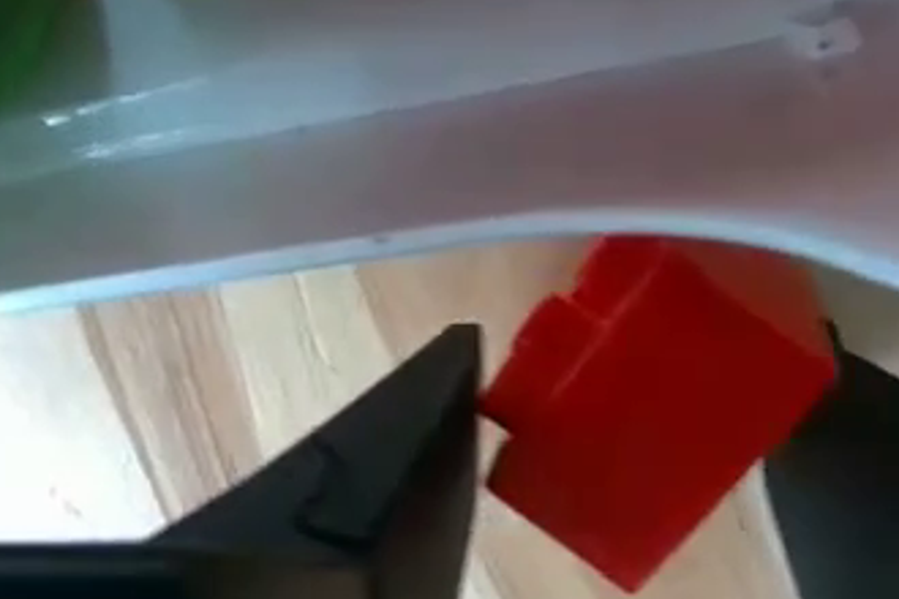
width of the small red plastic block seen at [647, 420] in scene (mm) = 24
